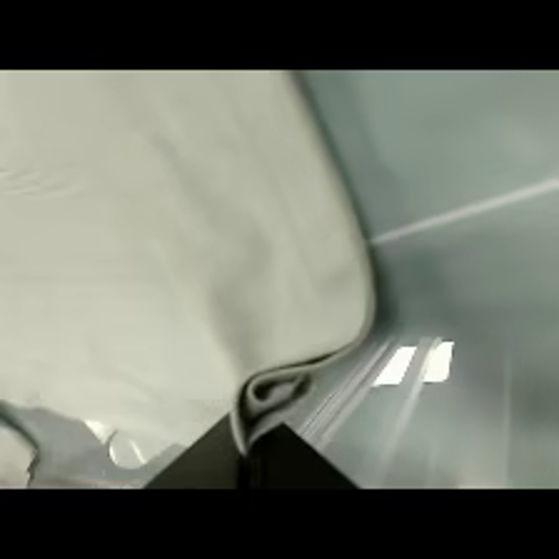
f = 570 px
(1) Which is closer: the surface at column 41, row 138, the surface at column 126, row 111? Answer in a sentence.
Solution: The closer one is the surface at column 126, row 111.
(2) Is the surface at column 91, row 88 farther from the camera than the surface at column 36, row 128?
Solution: nope
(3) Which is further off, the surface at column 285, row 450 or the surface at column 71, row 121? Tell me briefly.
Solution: the surface at column 71, row 121
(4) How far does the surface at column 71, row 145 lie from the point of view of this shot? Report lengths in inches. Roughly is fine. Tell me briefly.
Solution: Around 8 in.
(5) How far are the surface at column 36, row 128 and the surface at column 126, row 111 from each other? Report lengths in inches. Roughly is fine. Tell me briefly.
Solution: approx 2 in
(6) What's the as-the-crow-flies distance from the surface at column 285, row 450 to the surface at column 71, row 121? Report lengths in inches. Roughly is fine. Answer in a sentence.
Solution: I get 5 in.
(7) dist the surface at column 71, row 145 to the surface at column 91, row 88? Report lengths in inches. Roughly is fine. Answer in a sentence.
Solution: They're about 1 in apart.
